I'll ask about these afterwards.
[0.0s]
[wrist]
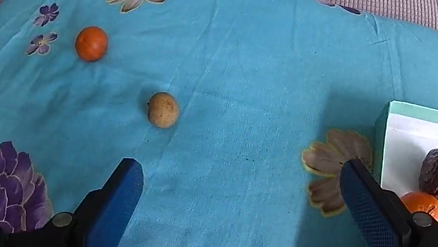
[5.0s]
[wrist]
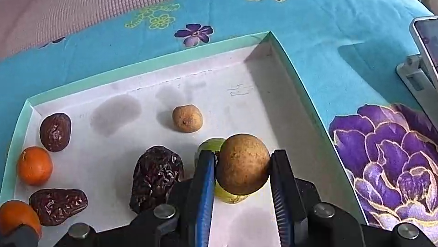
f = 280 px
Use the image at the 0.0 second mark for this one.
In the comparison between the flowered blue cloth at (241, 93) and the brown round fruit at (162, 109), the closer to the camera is the brown round fruit.
